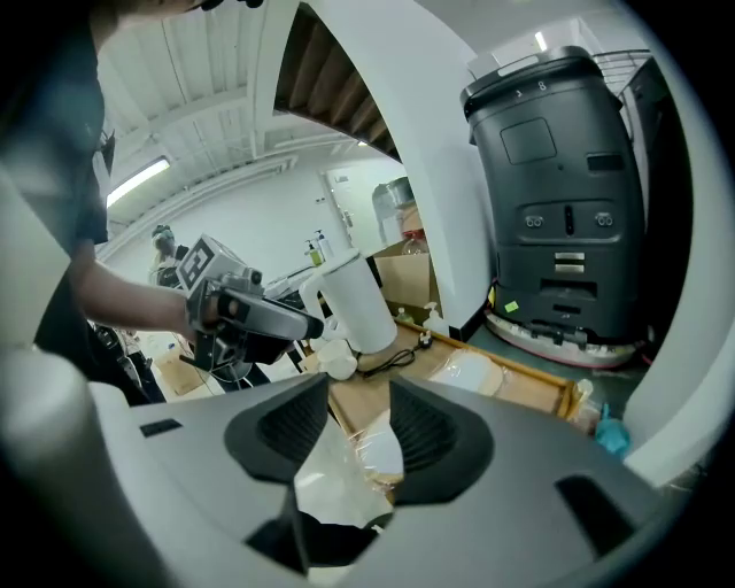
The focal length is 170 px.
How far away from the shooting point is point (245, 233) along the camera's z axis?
256.9 centimetres

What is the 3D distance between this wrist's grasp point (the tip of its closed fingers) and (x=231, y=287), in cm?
18.3

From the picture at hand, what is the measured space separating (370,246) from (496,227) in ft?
10.156

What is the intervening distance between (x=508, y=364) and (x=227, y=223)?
356.2 centimetres

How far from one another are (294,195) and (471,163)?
3.016 meters

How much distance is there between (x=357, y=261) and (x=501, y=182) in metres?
0.574

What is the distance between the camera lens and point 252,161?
2.258 metres

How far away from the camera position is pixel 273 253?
281.4 centimetres

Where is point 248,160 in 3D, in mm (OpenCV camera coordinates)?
(-1899, -2282, 2232)

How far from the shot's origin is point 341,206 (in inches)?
126.41

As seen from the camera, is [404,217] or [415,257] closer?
[415,257]

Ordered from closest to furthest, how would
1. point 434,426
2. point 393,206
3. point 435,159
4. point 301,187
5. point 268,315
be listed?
point 434,426 → point 268,315 → point 435,159 → point 393,206 → point 301,187

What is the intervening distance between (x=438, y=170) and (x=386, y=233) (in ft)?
3.104

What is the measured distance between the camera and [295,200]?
2.852 m

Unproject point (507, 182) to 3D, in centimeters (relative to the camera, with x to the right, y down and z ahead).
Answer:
(48.7, -36.8, 41.2)

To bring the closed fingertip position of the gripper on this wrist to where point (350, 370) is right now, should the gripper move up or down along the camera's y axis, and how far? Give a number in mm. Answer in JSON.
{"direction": "down", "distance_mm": 132}

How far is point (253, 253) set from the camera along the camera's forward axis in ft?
8.742

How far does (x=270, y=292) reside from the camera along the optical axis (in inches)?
25.52

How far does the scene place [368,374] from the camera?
0.389m

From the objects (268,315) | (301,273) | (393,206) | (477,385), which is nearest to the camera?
(268,315)

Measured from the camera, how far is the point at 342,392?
37.4cm

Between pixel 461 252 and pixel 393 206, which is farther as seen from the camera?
pixel 393 206

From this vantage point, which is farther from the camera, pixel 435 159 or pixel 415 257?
pixel 415 257

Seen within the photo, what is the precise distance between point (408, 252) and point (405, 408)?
1.284m

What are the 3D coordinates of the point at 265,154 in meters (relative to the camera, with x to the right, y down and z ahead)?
(-1.400, -2.076, 1.993)

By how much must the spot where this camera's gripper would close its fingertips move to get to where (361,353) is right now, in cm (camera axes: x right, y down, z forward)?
(1.1, 11.8, 37.4)

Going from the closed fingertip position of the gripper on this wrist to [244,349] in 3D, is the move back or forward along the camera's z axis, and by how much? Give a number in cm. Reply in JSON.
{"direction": "forward", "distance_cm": 9.4}
